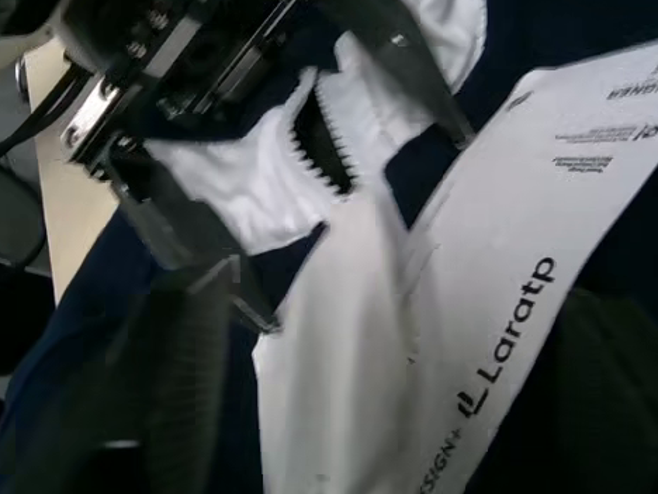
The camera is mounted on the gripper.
(1) Find the depth of the spot at pixel <114, 162>. Measure in cm.
Solution: 15.4
(2) Compute the depth of the spot at pixel <599, 328> in camera coordinates. Measure in cm.
Solution: 7.2
(3) Checking: how far is the spot at pixel <287, 203> from the spot at pixel <114, 162>? Measure in cm.
Solution: 5.0
(4) How far back from the lens is the spot at pixel <277, 262>? Measure in cm.
Solution: 15.7
